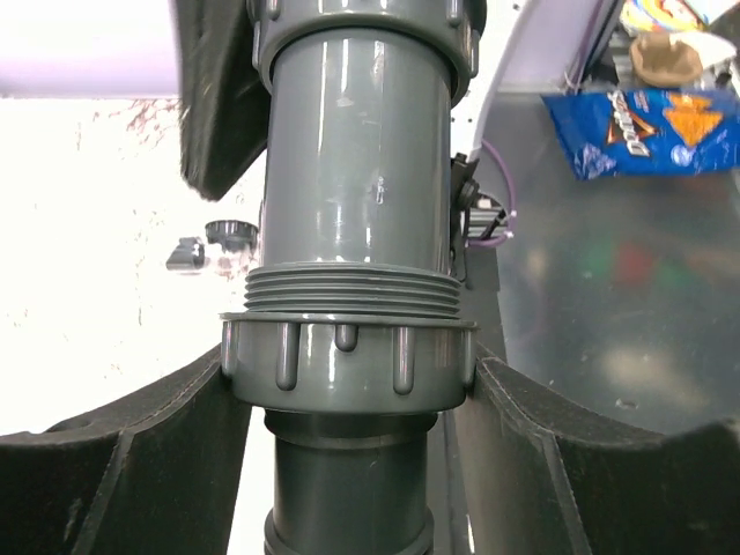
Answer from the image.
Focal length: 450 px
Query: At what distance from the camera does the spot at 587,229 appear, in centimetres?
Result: 63.7 cm
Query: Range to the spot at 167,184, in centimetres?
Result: 67.6 cm
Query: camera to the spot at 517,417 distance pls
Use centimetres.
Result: 7.9 cm
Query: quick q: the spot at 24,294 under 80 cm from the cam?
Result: Yep
